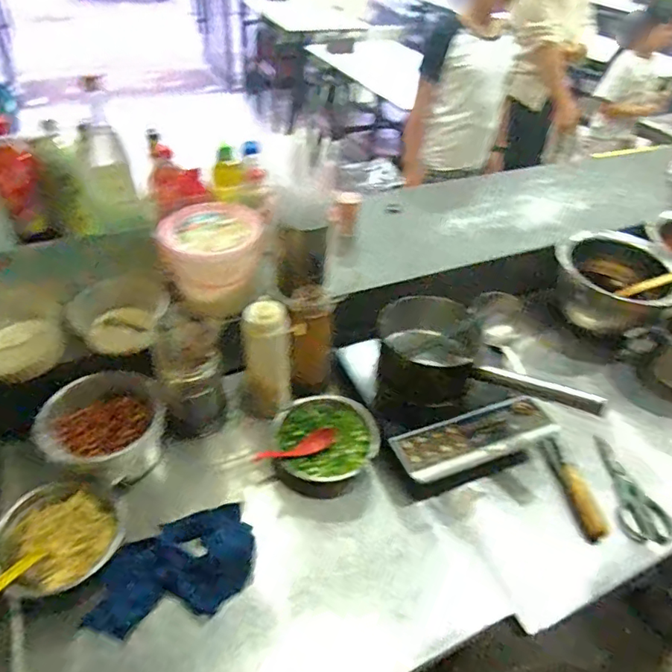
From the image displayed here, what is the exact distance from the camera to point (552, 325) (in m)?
1.11

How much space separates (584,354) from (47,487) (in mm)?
1015

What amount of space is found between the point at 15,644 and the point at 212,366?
40.9 centimetres

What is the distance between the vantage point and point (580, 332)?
1101mm

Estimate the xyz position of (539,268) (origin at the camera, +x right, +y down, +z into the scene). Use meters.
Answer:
(0.432, -0.144, 1.101)

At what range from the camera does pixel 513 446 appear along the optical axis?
31.94 inches

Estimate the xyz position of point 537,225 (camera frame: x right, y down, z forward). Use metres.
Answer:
(0.478, -0.262, 1.226)

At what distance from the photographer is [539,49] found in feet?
5.86

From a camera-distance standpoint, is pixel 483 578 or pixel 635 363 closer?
pixel 483 578

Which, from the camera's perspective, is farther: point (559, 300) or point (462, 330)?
point (559, 300)

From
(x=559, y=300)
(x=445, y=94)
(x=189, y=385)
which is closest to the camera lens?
(x=189, y=385)

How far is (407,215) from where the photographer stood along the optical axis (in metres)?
1.20

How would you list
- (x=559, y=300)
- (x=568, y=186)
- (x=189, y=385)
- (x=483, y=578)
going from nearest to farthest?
1. (x=483, y=578)
2. (x=189, y=385)
3. (x=559, y=300)
4. (x=568, y=186)

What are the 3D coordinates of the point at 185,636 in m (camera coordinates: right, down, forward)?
(-0.187, 0.373, 0.641)

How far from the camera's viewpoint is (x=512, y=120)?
1.94m

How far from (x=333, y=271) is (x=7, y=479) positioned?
610 mm

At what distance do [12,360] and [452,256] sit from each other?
0.85 metres

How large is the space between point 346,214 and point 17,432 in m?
0.68

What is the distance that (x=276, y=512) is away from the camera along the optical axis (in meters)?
0.75

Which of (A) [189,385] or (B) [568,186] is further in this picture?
(B) [568,186]

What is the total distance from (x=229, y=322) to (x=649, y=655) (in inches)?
53.44

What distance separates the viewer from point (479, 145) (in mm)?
1757

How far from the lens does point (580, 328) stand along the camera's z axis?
3.610 ft
